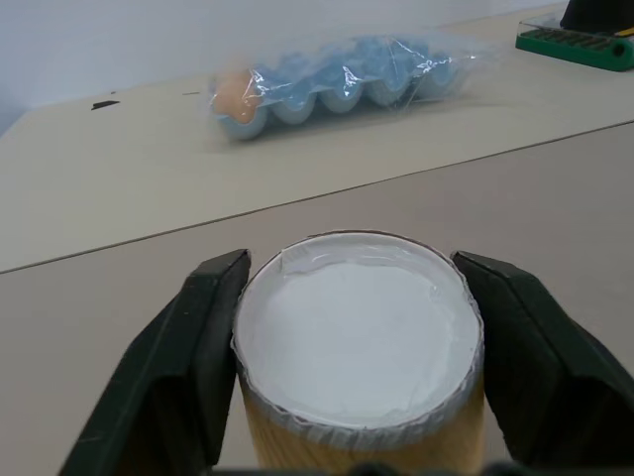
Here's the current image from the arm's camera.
[INFO] distant one of the spot at (x=573, y=22), the spot at (x=367, y=247): the spot at (x=573, y=22)
[INFO] lens-to-spot at (x=563, y=318) distance: 67 millimeters
[INFO] further back: the spot at (x=378, y=82) or the spot at (x=292, y=309): the spot at (x=378, y=82)
[INFO] the spot at (x=610, y=17) distance to camera: 395 millimeters
[INFO] the spot at (x=224, y=267) distance from lens: 89 millimeters
[INFO] the spot at (x=292, y=309) → the spot at (x=610, y=17) length: 493 millimeters
